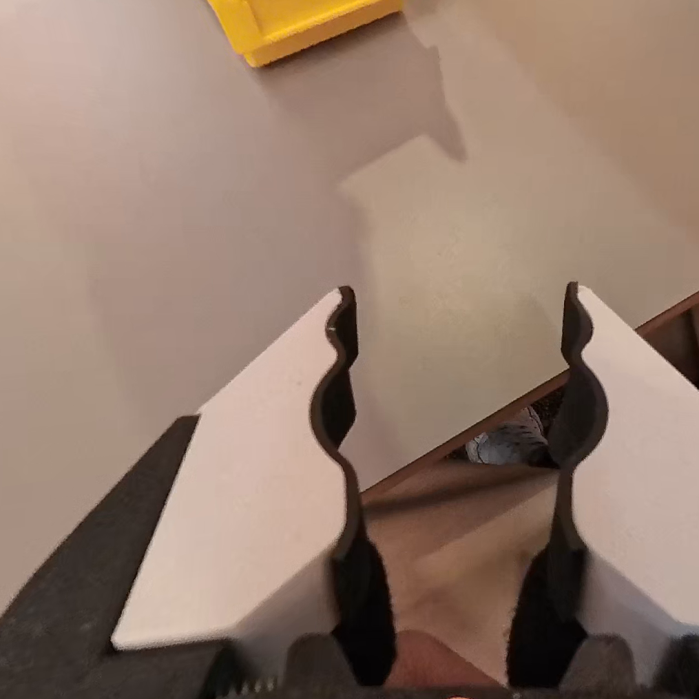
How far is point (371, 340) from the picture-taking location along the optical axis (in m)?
0.224

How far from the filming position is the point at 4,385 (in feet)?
0.812

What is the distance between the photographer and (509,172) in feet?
0.773

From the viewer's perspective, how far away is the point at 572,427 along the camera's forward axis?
0.343 ft

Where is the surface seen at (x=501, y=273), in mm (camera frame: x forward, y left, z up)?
(222, -66, 32)

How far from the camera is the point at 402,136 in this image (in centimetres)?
25.2

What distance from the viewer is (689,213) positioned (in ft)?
0.698

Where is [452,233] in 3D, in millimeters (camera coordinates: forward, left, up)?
(232, -48, 50)

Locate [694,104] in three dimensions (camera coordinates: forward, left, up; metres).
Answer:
(0.228, -0.162, 0.115)

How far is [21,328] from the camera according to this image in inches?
10.03

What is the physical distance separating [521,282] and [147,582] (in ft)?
0.601

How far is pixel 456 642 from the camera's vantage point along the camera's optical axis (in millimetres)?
232

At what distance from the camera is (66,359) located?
0.809 feet
